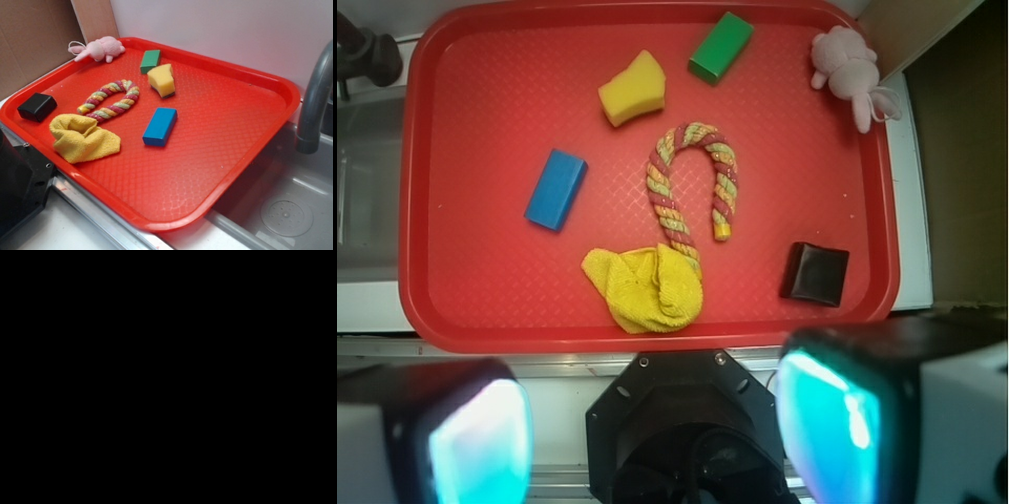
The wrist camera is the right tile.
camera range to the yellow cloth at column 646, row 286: 26.3 centimeters.
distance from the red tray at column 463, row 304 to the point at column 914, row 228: 39.5 centimeters.
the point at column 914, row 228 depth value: 29.7 centimeters.
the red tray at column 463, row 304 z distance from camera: 27.5 centimeters.
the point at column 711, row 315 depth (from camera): 27.9 centimeters.
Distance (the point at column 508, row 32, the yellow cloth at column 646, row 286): 25.7 centimeters.
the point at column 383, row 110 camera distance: 29.7 centimeters.
